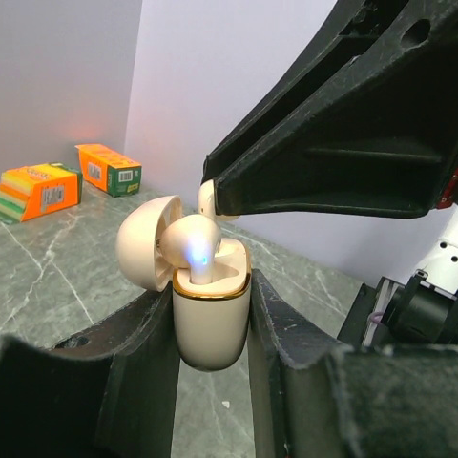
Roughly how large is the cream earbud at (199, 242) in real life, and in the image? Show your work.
Actual size ≈ 1.7 cm
Edges: (178, 267), (216, 223)
Size in the image = √((216 − 178)² + (267 − 223)²) = 58 px
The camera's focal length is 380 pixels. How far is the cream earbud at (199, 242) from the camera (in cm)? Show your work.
Depth = focal length × actual size / size in the image = 380 × 1.7 / 58 = 11.1 cm
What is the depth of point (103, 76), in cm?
85.1
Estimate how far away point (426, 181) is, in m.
0.132
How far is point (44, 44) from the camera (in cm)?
71.3
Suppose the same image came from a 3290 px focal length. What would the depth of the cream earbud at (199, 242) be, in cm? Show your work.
Depth = focal length × actual size / size in the image = 3290 × 1.7 / 58 = 96.4 cm
